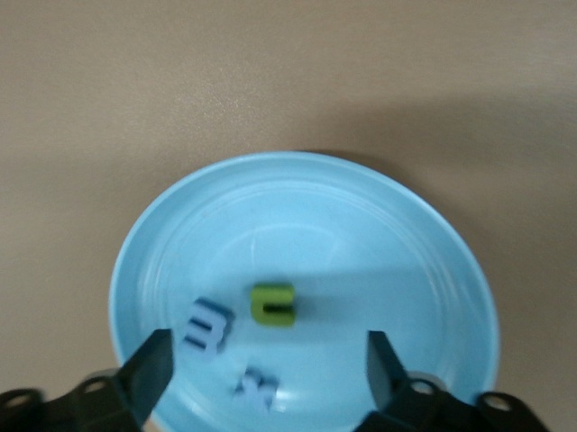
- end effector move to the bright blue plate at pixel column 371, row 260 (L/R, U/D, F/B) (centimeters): right: 5.2 / up: 3.9 / forward: 2.2
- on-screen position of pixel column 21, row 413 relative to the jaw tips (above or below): below
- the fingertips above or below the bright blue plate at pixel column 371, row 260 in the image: below
